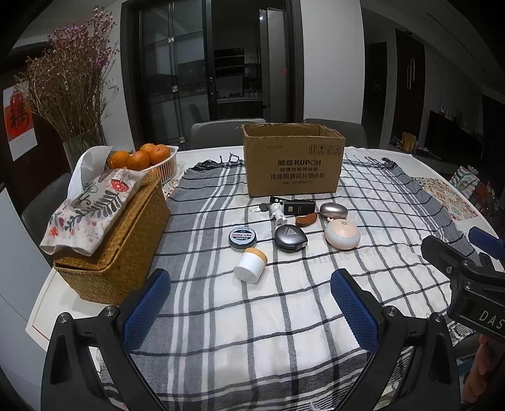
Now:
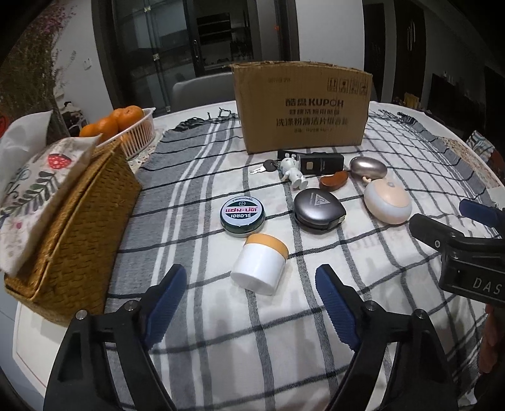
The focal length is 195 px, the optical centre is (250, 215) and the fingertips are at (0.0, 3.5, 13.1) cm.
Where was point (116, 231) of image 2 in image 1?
[155, 241]
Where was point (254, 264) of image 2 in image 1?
[248, 263]
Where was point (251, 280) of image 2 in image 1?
[246, 272]
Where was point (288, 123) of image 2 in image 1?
[279, 177]
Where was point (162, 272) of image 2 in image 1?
[188, 269]
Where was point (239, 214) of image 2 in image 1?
[240, 237]
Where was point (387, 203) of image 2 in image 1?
[338, 235]
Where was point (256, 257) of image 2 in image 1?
[249, 260]
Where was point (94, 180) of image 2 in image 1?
[146, 204]
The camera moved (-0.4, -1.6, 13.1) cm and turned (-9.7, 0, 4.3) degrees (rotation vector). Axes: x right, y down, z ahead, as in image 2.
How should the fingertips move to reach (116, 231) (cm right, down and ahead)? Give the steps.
Same point in image 1: (155, 241)
Lens distortion: too large to triangulate
Depth ≈ 20.8 cm
Right of the camera ≈ -17.3 cm
Down from the camera ≈ 2.1 cm
Offset = (right, down, depth) - fingertips = (-17.3, 2.1, 20.8) - (0.0, 3.5, 13.1) = (-17.3, -1.4, 7.7) cm
Would closing now pinch that exact spot? no
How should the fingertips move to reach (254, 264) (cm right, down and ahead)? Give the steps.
Same point in image 1: (248, 263)
Lens distortion: small
With the camera's turn undone = (248, 263) rotated by (9.7, 0, -4.3) degrees = (250, 229)
Disparity in y = 229 - 264 = -35 px
Pixels from centre = 229 - 215 = 14 px
Depth = (focal length · move down - pixels from centre · move ahead) / disparity = (195 · (-1.6) - 14 · 13.1) / (-35) = (-312 - 183.4) / (-35) = -495.4 / (-35) = 14.2 cm
Right of the camera = (x - centre x) · depth / focal length = (254 - 250) · 14.2 / 195 = 0.3 cm
Down from the camera = (y - centre y) · depth / focal length = (264 - 215) · 14.2 / 195 = 3.6 cm
Offset = (right, down, depth) - fingertips = (0.3, 3.6, 14.2) - (0.0, 3.5, 13.1) = (0.3, 0.1, 1.1) cm
Would closing now pinch that exact spot? maybe
